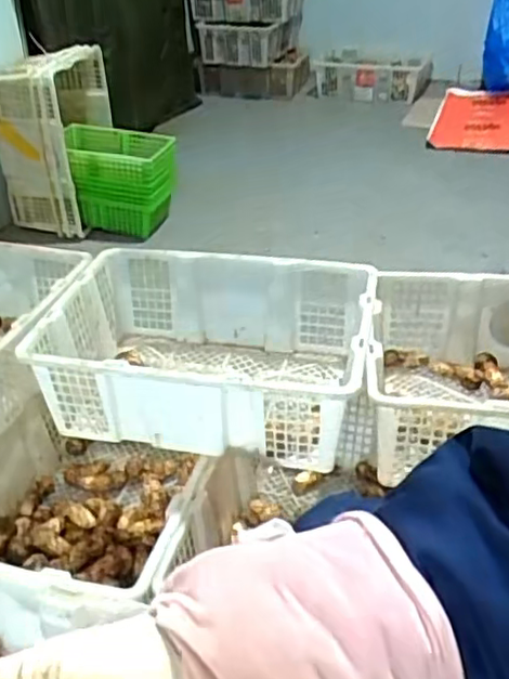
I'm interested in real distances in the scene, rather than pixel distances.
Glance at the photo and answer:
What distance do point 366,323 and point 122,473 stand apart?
0.498 m

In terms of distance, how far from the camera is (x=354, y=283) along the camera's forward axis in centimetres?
116.8

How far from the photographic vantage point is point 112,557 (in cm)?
102.0

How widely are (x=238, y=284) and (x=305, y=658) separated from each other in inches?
36.25

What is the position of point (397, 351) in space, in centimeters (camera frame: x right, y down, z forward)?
(24.6, 2.1, 120.7)

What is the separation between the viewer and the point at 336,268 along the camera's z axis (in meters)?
1.161

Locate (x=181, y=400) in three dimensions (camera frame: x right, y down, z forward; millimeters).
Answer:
(-99, 82, 927)

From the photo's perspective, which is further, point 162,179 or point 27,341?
point 162,179

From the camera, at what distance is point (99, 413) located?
1016mm

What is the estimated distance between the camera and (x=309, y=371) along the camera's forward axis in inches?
46.93

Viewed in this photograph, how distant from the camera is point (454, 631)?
1.082ft

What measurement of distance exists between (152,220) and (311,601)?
6.068ft

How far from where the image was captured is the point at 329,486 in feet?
3.929

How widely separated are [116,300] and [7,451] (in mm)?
334

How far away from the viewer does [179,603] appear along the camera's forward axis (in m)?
0.341

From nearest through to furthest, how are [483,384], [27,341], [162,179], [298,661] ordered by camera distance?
[298,661]
[27,341]
[483,384]
[162,179]

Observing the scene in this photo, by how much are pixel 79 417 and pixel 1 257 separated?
426mm

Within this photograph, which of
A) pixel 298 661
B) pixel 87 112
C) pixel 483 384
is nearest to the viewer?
pixel 298 661

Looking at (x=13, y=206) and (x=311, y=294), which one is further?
(x=13, y=206)

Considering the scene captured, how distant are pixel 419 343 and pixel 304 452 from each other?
348mm

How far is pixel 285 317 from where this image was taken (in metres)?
1.216

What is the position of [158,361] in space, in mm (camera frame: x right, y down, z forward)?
(-172, 39, 1228)

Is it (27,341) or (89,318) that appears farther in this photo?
(89,318)
